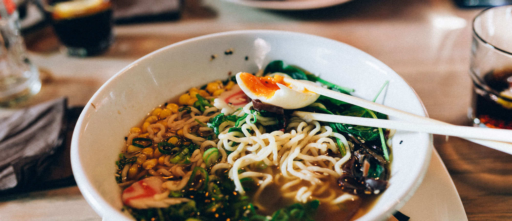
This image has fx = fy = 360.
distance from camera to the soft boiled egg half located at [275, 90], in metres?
Roughly 0.236 metres.
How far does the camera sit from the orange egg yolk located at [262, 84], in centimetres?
The depth is 24.0 centimetres.
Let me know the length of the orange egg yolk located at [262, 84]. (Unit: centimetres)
My estimate is 3.0 centimetres.
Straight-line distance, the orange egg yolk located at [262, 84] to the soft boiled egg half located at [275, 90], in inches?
~0.4 inches
